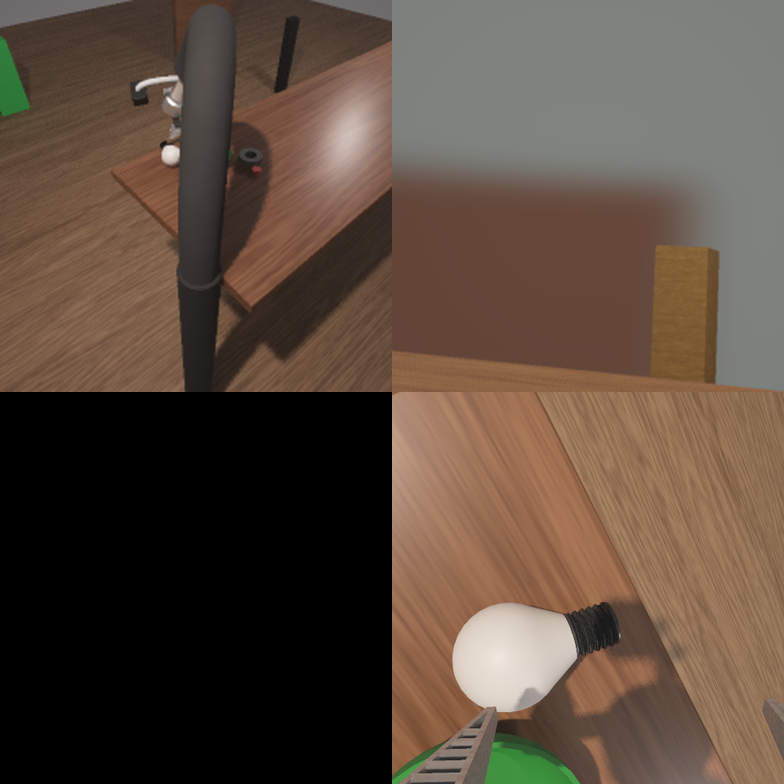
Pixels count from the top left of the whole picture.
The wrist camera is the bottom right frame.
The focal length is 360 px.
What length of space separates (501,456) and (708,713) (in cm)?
133.9

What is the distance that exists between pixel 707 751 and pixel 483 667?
0.20 metres

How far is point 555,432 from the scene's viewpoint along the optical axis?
0.21 m

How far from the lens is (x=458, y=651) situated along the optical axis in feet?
0.56

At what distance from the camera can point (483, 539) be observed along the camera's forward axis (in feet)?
0.67

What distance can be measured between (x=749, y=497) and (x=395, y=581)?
128.0 centimetres

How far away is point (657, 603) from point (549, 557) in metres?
1.01

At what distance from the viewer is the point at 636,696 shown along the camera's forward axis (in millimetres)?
249

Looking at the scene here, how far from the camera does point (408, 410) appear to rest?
0.18 meters

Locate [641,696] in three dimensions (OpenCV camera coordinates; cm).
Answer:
(3.7, 7.5, 25.0)

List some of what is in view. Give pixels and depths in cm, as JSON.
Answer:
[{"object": "bulb", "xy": [526, 651], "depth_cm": 16.5}]

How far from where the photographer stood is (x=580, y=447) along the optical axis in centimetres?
104.3

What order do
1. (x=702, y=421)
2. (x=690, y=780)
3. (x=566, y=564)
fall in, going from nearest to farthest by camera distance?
1. (x=566, y=564)
2. (x=690, y=780)
3. (x=702, y=421)

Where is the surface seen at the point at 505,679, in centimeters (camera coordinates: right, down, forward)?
(-3.7, 4.1, 16.2)

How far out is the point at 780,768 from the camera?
1485mm

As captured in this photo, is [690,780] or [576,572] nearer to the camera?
[576,572]

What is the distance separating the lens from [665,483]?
3.746 feet
